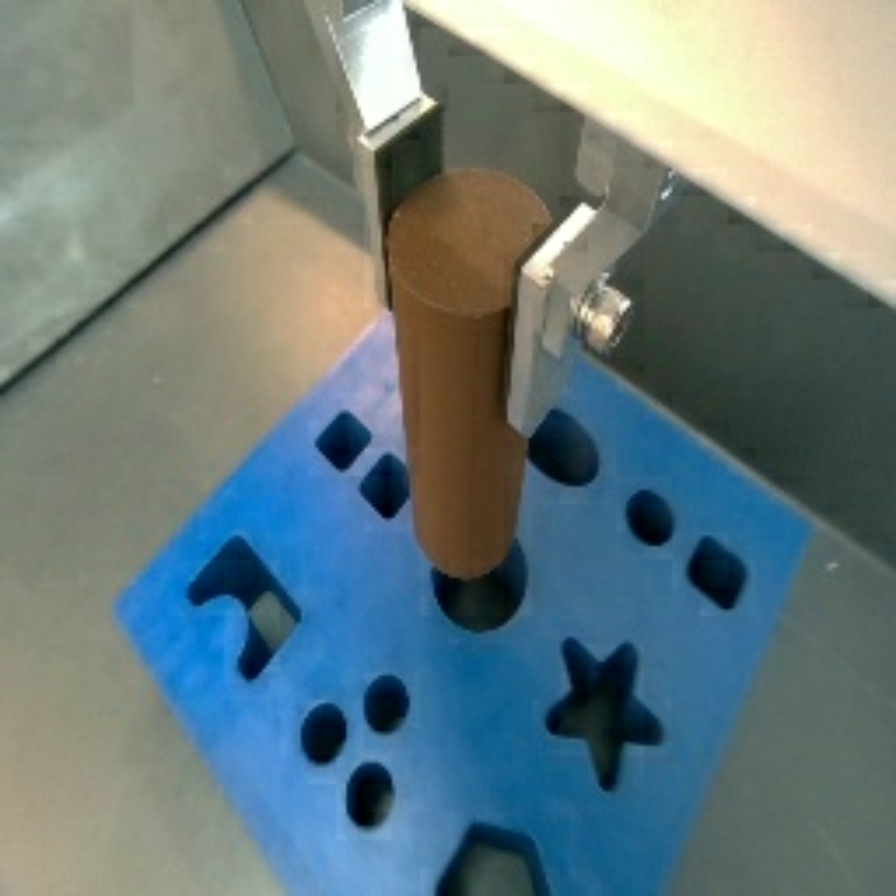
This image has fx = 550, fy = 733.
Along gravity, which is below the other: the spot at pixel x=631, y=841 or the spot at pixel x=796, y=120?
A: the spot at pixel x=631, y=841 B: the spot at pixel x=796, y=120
A
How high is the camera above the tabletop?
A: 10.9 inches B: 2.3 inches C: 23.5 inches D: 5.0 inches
A
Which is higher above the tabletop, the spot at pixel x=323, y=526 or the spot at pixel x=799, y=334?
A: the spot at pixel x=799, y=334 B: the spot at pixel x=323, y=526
A
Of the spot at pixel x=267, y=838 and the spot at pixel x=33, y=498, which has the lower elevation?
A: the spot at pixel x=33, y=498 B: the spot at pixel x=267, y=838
A
